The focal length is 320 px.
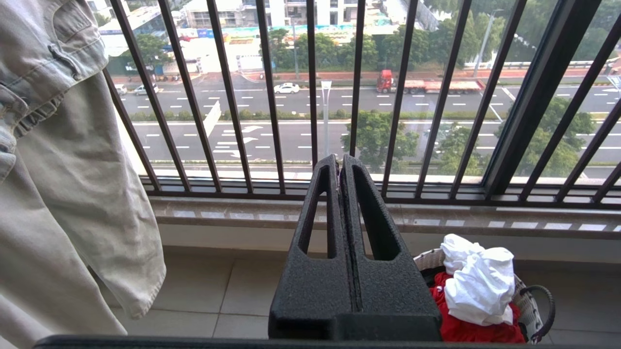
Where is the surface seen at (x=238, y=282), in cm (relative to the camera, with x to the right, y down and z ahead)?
(-31.5, 45.9, 137.3)

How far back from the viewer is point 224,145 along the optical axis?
117.8cm

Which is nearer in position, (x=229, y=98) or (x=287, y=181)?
(x=229, y=98)

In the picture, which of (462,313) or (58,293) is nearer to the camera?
(58,293)

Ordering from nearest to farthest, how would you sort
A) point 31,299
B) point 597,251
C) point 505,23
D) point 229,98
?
point 31,299 < point 505,23 < point 229,98 < point 597,251

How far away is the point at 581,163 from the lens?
1.09 metres

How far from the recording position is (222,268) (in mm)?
1422

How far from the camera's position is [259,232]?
1331 mm

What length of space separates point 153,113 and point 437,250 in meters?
1.08

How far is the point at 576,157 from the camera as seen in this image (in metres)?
1.12

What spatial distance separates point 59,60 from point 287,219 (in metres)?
0.91

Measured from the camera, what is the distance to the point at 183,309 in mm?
1295

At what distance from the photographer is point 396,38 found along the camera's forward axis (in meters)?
0.86

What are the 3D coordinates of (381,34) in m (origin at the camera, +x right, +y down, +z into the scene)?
(0.192, -0.390, 0.862)

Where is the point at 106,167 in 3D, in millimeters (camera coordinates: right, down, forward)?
(-403, -18, 618)

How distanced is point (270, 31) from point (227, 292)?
1.04 metres

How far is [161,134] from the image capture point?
1165 mm

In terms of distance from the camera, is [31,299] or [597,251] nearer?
[31,299]

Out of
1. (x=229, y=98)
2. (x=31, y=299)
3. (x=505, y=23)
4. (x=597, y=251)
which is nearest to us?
(x=31, y=299)

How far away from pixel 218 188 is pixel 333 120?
555 millimetres

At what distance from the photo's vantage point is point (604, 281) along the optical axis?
1.31m

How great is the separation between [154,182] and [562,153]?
1.55 meters

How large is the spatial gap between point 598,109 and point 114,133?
134.4 centimetres
